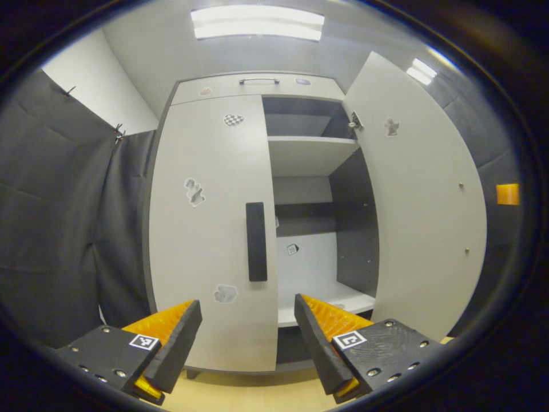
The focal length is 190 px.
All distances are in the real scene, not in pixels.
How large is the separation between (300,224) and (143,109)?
8.243 ft

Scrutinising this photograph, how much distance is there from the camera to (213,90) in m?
0.413

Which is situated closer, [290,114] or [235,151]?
[235,151]

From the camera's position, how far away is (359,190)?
478 mm

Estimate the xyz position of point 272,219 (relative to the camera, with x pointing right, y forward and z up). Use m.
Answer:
(-0.003, 0.331, -0.028)

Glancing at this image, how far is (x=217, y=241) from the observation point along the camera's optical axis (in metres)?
0.319

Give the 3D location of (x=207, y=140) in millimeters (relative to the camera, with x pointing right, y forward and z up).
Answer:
(-145, 365, 168)

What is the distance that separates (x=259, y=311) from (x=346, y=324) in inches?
10.35

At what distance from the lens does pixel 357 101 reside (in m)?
0.362

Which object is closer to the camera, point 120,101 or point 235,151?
point 235,151

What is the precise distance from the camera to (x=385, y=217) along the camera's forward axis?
1.157 feet

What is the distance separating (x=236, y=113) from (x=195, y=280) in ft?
1.428

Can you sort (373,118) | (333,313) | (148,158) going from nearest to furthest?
(333,313) → (373,118) → (148,158)

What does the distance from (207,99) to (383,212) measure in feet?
1.782

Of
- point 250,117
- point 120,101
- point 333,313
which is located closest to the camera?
point 333,313

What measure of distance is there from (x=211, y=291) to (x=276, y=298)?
12.3 cm

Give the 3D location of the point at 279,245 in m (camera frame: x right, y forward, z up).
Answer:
(0.022, 0.636, -0.160)

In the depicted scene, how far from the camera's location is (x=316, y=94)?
0.429 m

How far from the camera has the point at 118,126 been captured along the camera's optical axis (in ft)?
2.942

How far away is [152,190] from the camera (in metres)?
0.328

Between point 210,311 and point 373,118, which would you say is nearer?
point 210,311

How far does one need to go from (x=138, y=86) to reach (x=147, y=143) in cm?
151.8

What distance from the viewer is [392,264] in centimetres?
31.2
